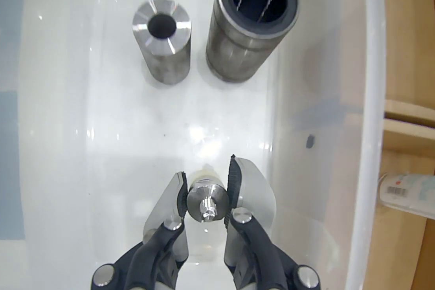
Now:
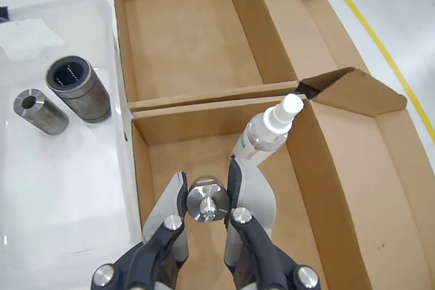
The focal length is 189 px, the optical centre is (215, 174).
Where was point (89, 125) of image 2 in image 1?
[220, 83]
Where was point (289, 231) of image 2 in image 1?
[394, 278]
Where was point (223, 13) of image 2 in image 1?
out of view
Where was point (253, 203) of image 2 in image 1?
moved
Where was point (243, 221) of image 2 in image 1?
moved
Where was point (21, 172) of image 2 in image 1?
[112, 131]
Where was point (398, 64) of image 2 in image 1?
out of view
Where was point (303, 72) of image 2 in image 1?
out of view
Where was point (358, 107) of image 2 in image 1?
out of view
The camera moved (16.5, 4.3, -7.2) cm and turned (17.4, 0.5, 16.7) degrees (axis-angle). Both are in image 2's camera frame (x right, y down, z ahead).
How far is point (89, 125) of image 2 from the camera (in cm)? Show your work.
Same point in image 1: (220, 83)
Lens distortion: small
With the camera's turn undone = (220, 83) rotated by (-17.4, -0.5, -16.7) degrees = (202, 148)
Disparity in x = 202 - 89 = 113 px
Pixels from centre = 202 - 215 = -13 px
Depth = (focal length × move right - pixels from centre × move ahead) / disparity = (189 × 16.5 - (-13) × (-7.2)) / 113 = (3118.5 - 93.6) / 113 = 3024.9 / 113 = 26.8 cm
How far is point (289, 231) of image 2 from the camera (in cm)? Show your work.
Same point in image 1: (394, 278)
Lens distortion: too large to triangulate
Depth by eye ≈ 25.5 cm
